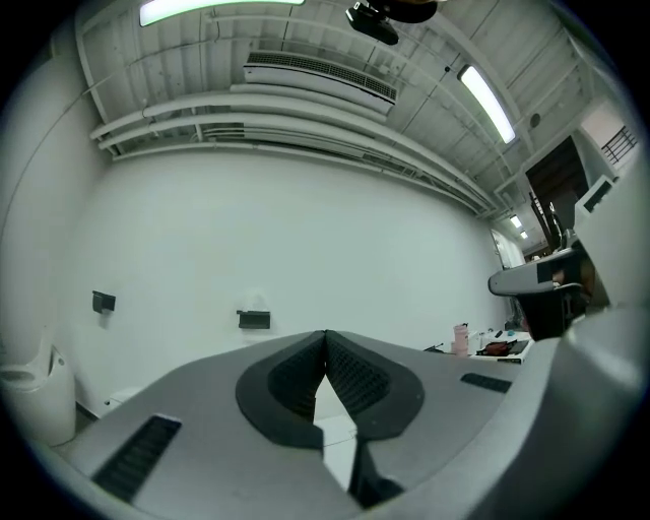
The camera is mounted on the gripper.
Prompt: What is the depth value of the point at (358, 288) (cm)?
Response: The point at (358, 288) has a depth from the camera of 103.6 centimeters.

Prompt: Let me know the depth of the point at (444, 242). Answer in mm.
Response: The camera sees the point at (444, 242) at a depth of 1597 millimeters.

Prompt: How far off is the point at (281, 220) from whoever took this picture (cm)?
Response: The distance between the lens and the point at (281, 220) is 106.3 centimeters.

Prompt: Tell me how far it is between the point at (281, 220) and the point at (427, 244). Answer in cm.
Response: The vector from the point at (281, 220) to the point at (427, 244) has a length of 146.9 centimeters.

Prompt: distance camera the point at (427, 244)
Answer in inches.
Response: The camera is separated from the point at (427, 244) by 57.5 inches.

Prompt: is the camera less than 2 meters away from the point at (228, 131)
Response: Yes

